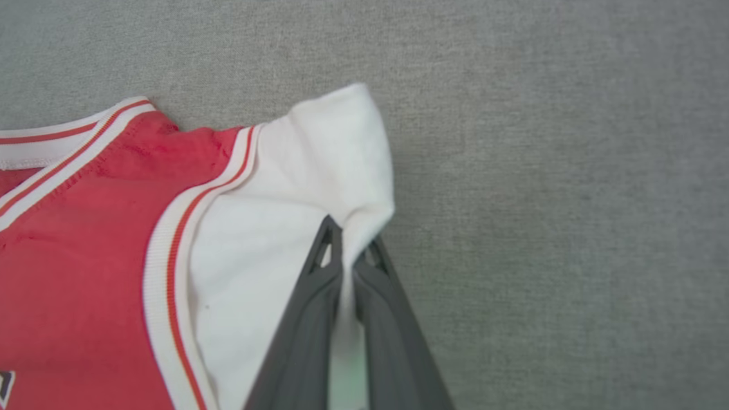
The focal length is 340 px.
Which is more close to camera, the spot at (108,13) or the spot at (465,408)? The spot at (465,408) sits closer.
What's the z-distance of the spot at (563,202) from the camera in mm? 136 mm, roughly.
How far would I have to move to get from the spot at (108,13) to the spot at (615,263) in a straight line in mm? Around 319 mm, point to point.
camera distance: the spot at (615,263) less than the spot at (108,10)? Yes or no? Yes.
